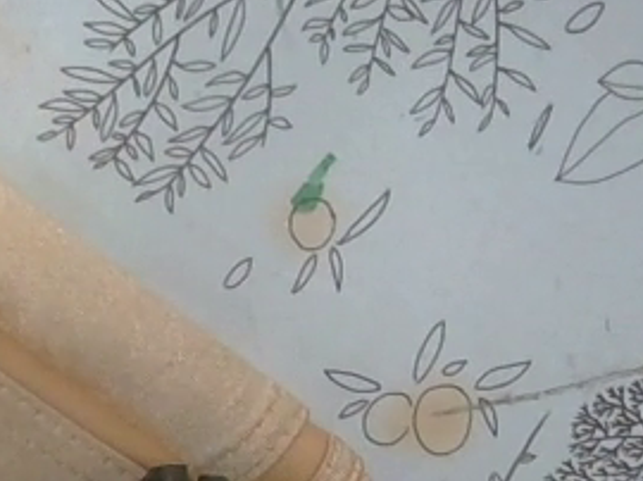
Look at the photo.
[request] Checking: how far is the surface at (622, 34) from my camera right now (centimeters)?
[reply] The distance from the camera to the surface at (622, 34) comes out to 17.1 centimeters.
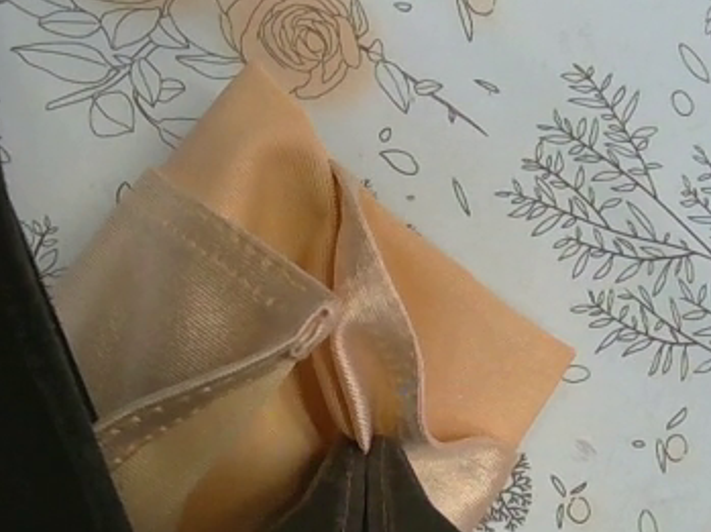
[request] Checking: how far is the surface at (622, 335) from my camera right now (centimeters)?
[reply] The distance from the camera to the surface at (622, 335) comes out to 17.9 centimeters.
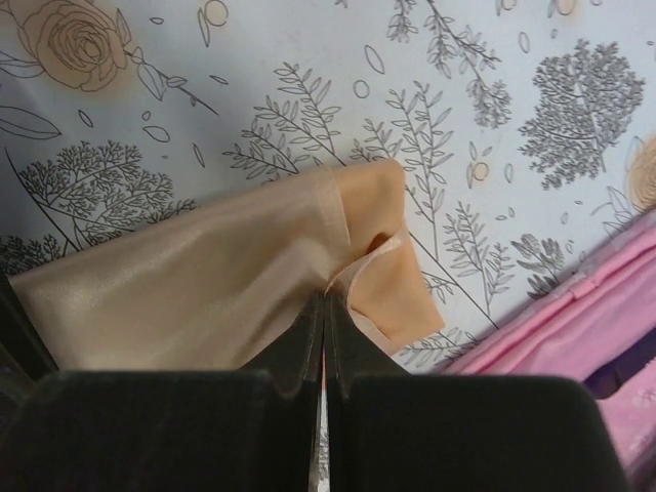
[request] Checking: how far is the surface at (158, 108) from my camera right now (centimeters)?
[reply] The distance from the camera to the surface at (158, 108) comes out to 13.5 centimeters.
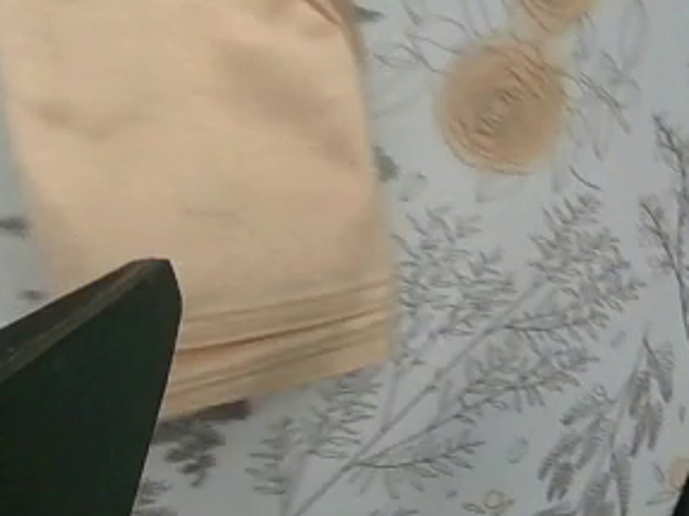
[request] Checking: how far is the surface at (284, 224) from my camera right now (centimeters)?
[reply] The distance from the camera to the surface at (284, 224) comes out to 24.1 centimeters.
